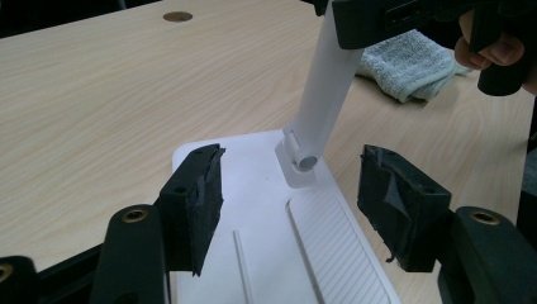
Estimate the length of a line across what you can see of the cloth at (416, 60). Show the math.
Actual size ~ 7.8 cm
Edge pixels: (395, 96), (430, 40)
Size in the image = sqrt((430 - 395)**2 + (96 - 40)**2) = 66 px
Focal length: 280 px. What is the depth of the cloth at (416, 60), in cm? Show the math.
Depth = focal length * actual size / size in the image = 280 * 7.8 / 66 = 33.1 cm
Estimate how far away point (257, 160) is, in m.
0.238
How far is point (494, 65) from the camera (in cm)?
19.5
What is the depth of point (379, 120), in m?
0.303
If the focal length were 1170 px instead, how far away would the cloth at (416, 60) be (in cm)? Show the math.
Depth = focal length * actual size / size in the image = 1170 * 7.8 / 66 = 138.3 cm
